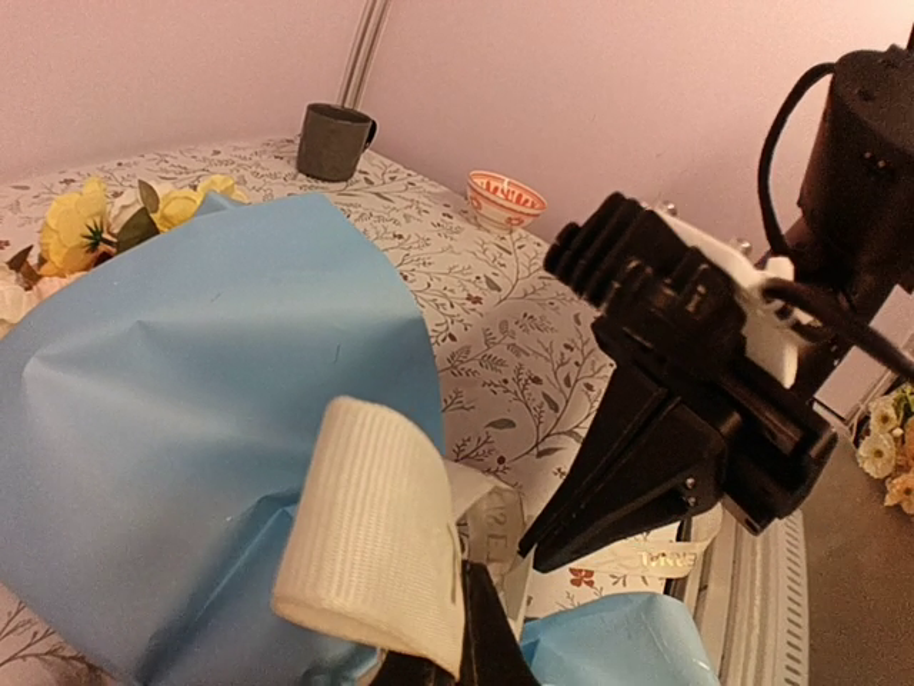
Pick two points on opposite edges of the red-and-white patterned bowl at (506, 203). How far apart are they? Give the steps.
Actual size ≈ 10.1 cm
Endpoints: (467, 195), (543, 211)
Size in pixels = √((543 − 467)² + (211 − 195)²) = 78 px
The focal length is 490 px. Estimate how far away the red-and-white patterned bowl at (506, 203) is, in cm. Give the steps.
Depth = focal length × actual size ÷ size in pixels = 490 × 10.1 ÷ 78 = 63.4 cm
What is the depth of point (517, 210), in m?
0.603
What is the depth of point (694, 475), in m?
0.140
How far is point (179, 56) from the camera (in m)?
0.490
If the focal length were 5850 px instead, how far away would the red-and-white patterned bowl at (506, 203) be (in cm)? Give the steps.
Depth = focal length × actual size ÷ size in pixels = 5850 × 10.1 ÷ 78 = 757.5 cm
